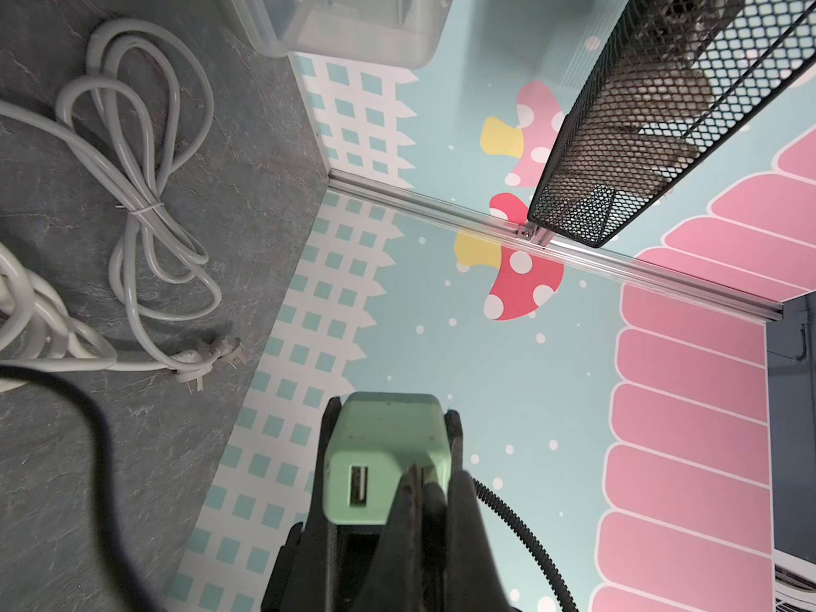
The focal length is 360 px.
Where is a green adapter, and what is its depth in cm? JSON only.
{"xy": [387, 436], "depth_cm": 11.6}
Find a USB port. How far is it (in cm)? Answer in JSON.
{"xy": [359, 472], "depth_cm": 10.9}
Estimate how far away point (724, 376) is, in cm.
69.5
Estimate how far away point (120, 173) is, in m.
0.248
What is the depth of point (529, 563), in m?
0.580
